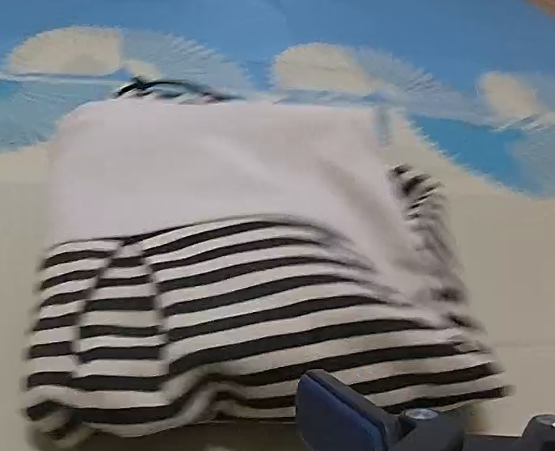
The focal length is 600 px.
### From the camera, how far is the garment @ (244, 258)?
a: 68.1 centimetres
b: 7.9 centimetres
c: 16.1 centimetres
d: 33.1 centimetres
d

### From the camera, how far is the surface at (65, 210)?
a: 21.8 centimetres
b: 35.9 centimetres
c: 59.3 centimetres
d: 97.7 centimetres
b

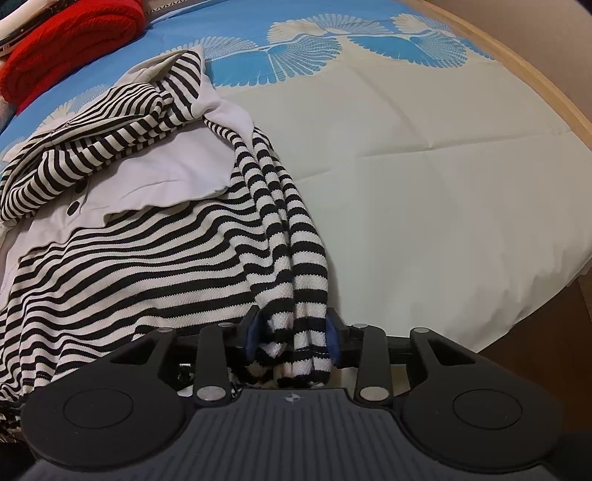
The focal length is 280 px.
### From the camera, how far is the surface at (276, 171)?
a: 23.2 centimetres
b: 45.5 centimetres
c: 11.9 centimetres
a

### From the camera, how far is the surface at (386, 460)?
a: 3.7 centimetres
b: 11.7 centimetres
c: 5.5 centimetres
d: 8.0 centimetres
a

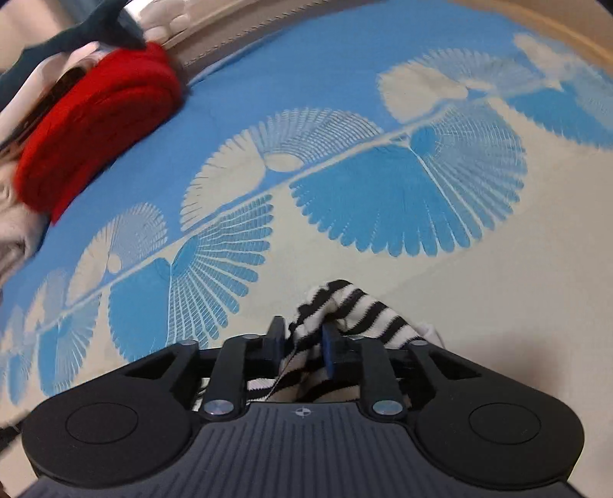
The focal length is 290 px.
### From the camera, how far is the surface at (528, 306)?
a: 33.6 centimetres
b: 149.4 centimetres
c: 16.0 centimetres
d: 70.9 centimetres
c

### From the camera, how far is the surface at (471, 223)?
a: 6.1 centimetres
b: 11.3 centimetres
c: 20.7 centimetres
c

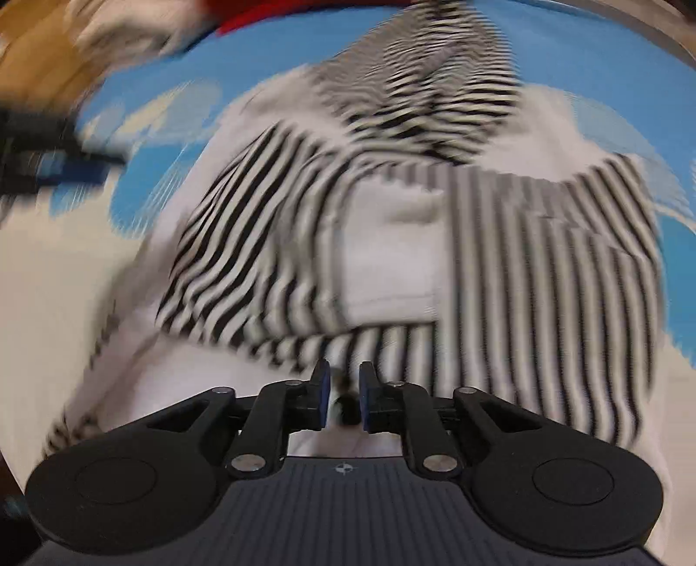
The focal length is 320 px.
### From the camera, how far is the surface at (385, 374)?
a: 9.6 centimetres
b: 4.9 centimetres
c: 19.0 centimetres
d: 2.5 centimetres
c

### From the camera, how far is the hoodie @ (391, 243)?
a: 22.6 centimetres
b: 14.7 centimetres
a

